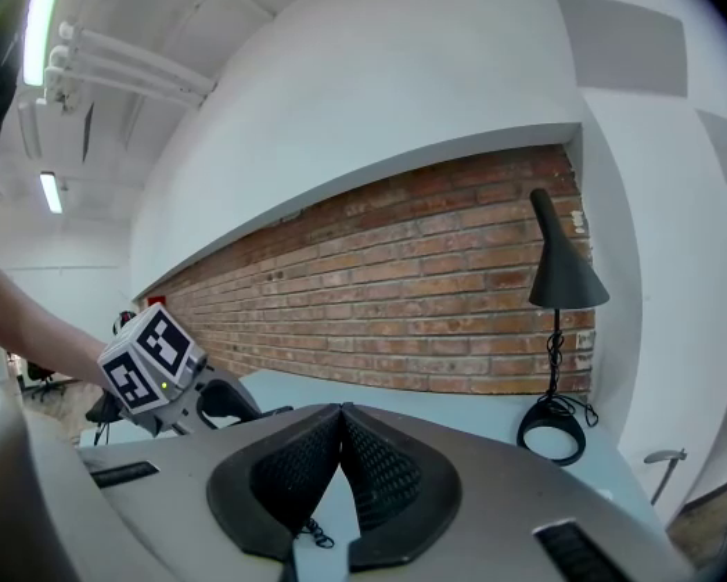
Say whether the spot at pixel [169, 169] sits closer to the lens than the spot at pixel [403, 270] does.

no

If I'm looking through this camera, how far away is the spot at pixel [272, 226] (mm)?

842

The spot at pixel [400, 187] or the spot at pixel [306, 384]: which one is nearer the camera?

spot at pixel [400, 187]

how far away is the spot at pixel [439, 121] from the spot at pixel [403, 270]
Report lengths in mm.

397

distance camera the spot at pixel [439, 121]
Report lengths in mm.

414

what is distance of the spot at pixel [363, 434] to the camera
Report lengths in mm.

79

